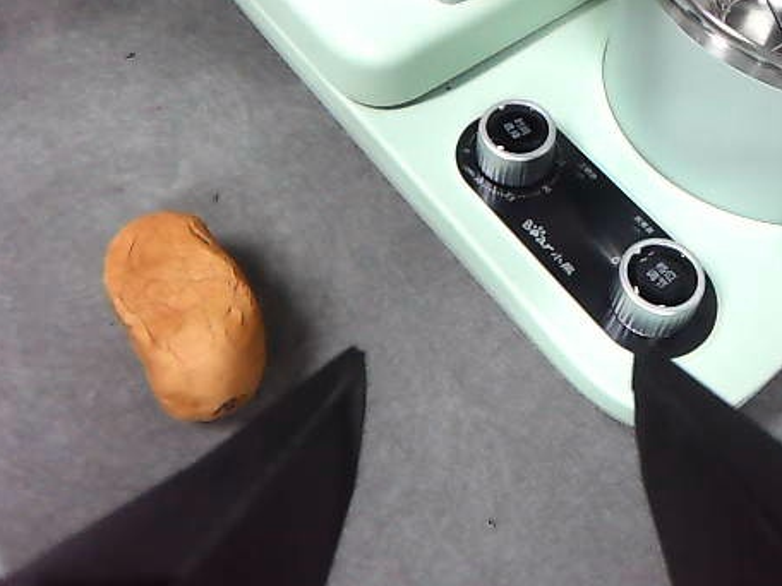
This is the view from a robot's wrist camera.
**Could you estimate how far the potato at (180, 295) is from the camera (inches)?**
12

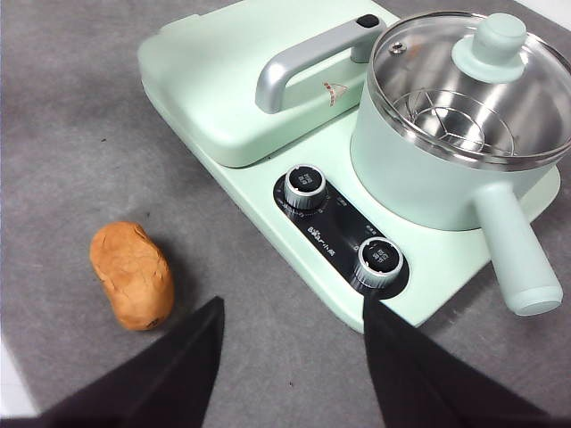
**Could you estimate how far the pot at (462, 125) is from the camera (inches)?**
14

